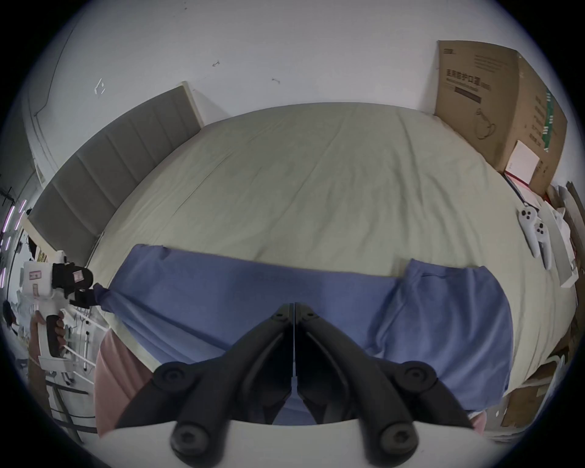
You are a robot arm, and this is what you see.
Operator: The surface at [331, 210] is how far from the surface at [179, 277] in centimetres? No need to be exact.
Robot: 25 centimeters.
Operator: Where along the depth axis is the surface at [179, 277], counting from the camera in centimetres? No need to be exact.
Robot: 22 centimeters.
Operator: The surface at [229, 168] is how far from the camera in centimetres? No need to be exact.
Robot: 41 centimeters.
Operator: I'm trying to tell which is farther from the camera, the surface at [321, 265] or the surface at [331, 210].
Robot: The surface at [331, 210].
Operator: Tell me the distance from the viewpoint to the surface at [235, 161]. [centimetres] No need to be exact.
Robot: 43 centimeters.
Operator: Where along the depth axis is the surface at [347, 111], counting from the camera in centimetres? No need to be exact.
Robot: 60 centimeters.
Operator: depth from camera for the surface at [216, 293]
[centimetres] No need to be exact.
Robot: 19 centimeters.
